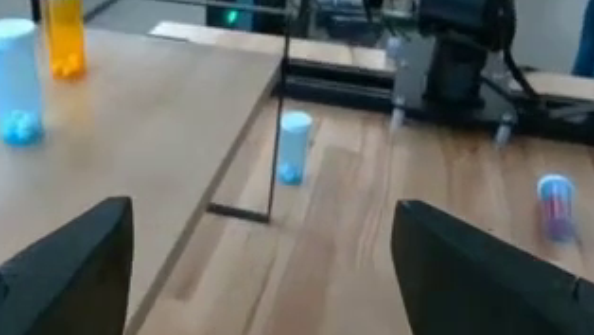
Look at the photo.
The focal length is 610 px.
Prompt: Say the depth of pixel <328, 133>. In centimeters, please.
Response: Approximately 64.1 cm.

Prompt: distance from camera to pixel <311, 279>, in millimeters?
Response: That's 460 mm.

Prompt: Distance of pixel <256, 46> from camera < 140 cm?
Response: yes

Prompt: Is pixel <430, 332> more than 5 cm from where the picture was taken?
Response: yes

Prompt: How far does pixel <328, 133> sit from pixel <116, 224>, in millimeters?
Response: Estimated: 556 mm.

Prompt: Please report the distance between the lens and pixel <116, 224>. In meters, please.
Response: The camera is 0.090 m from pixel <116, 224>.

